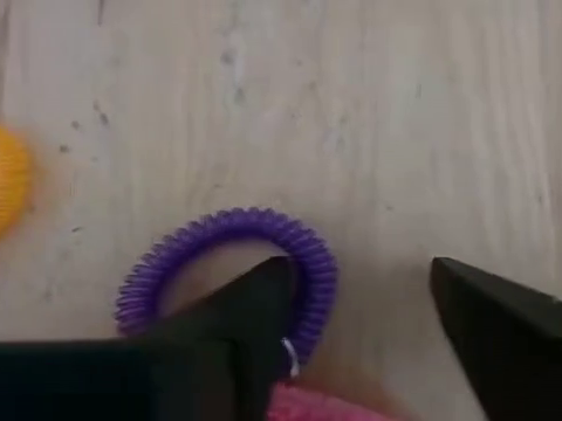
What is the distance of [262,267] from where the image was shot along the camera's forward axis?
0.099m

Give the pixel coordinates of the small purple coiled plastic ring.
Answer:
(316,275)

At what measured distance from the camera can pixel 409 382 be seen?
0.342 feet

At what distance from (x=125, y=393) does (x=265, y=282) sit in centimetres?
5.2

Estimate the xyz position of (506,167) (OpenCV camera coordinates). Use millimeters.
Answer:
(70, -13, 117)

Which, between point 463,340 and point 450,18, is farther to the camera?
point 450,18

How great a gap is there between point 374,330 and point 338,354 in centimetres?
1.2

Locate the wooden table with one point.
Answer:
(410, 117)

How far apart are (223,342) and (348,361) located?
55 mm

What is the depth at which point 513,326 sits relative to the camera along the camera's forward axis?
0.233 ft

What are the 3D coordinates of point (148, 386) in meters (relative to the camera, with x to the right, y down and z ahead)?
(-0.013, 0.018, 0.041)

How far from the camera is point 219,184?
11.5 centimetres

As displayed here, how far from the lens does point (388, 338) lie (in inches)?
4.18

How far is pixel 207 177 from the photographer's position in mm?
115

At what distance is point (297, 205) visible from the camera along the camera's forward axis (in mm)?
112

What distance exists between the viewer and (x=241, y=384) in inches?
2.84

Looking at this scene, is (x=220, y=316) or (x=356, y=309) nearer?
(x=220, y=316)

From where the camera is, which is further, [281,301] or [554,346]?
[281,301]

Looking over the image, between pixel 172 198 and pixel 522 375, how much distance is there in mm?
94
